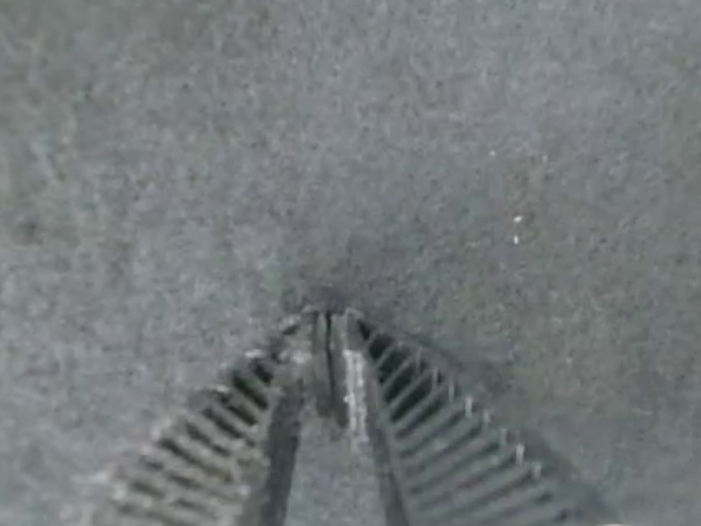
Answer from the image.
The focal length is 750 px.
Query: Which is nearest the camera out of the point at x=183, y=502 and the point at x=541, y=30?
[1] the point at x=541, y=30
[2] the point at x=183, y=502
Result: 2
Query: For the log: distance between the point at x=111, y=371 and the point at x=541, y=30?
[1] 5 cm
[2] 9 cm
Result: 2
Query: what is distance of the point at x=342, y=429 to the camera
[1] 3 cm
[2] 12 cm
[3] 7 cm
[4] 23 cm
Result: 2
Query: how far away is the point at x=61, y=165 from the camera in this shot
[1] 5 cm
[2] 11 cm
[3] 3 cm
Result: 2
